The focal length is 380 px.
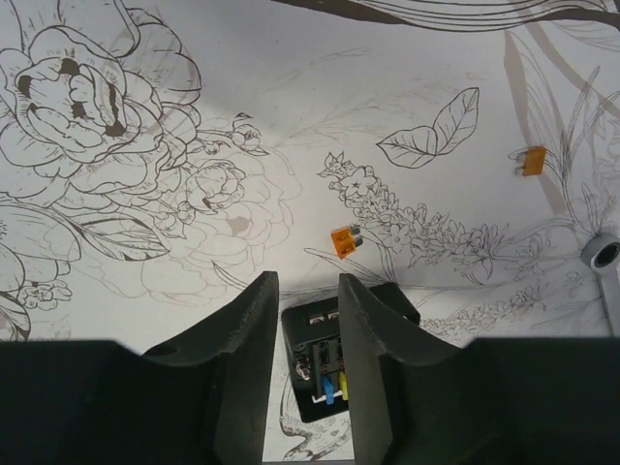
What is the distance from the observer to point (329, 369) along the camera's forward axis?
0.263 m

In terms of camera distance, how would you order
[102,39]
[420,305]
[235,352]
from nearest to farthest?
[235,352]
[102,39]
[420,305]

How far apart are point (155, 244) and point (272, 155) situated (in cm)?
8.0

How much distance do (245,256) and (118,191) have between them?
0.253 ft

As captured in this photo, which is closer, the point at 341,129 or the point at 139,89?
the point at 139,89

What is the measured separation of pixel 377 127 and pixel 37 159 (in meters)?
0.167

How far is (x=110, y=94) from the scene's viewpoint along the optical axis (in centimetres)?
16.4

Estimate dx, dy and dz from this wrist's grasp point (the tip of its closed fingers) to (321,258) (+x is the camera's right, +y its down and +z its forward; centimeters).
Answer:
(1.3, -0.2, 9.4)

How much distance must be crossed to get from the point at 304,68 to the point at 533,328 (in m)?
0.332

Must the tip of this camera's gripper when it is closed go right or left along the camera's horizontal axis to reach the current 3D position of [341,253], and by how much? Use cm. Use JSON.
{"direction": "right", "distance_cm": 2.6}

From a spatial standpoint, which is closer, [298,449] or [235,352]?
[235,352]

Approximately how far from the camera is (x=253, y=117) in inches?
7.37

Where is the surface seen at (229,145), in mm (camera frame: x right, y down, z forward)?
(-41, -44, 191)

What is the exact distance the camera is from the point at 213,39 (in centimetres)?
16.5

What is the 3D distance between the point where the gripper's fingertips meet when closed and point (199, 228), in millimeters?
83

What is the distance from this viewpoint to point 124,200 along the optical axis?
18.9 cm

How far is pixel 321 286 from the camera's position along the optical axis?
0.256 metres

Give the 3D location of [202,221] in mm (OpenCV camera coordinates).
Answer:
(-59, -7, 207)

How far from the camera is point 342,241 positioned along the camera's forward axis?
0.239m

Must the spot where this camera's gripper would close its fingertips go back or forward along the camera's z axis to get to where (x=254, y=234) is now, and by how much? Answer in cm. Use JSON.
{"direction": "forward", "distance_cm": 7.1}

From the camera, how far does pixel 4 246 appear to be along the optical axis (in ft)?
0.602

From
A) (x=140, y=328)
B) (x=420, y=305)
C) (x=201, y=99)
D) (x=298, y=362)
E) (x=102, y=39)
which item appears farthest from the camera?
(x=420, y=305)

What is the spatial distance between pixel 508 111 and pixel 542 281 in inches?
6.80

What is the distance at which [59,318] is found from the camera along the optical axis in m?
0.212

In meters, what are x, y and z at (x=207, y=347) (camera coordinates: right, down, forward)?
(-0.020, 0.023, 0.075)

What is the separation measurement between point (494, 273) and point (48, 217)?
30.3cm

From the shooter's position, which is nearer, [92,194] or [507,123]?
[92,194]
